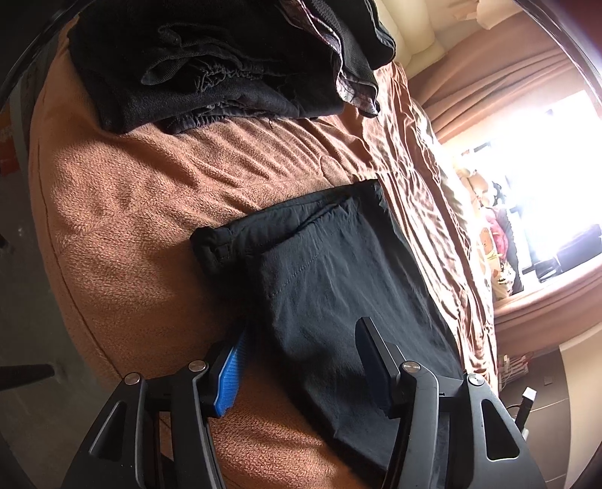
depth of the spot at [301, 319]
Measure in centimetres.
About 13.2 cm from the camera.
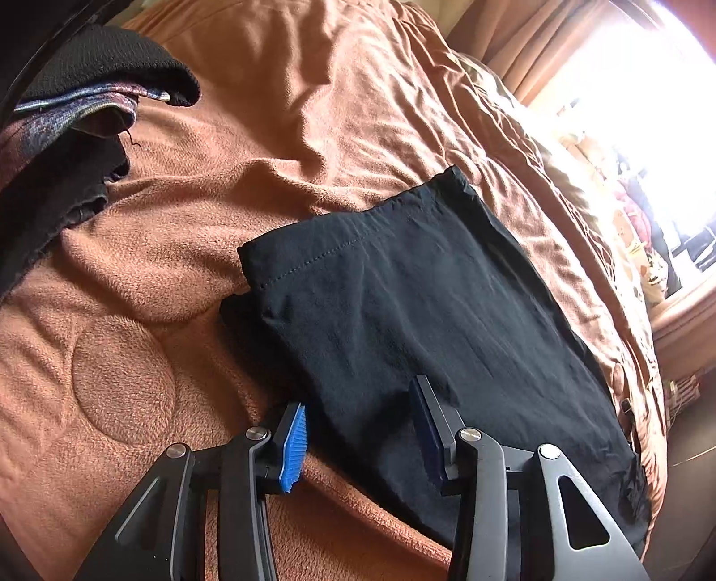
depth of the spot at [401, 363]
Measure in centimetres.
About 12.7 cm from the camera.
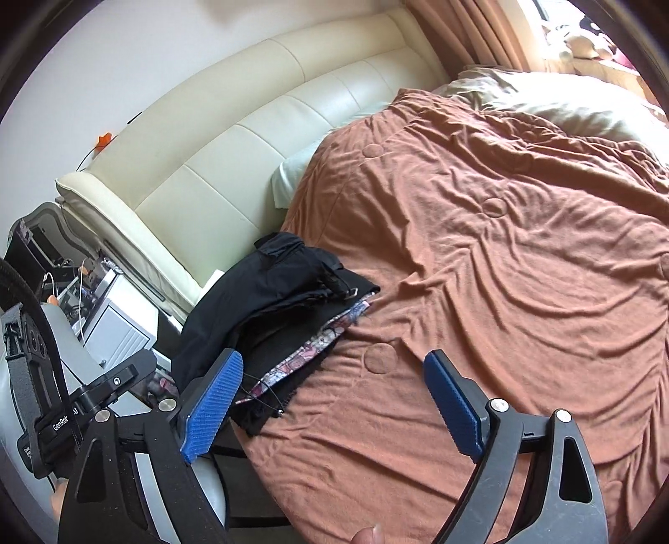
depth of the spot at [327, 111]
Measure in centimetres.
About 91.3 cm from the camera.
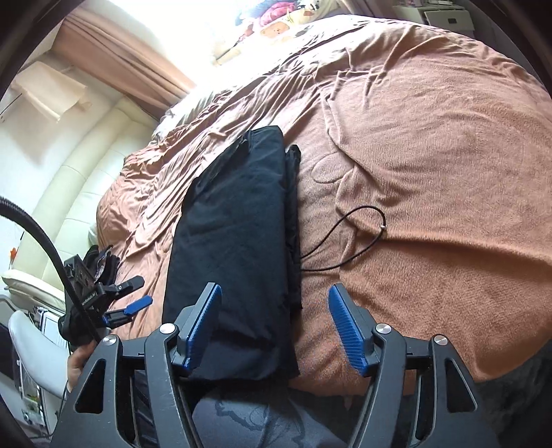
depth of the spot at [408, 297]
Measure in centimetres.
About 15.8 cm from the camera.
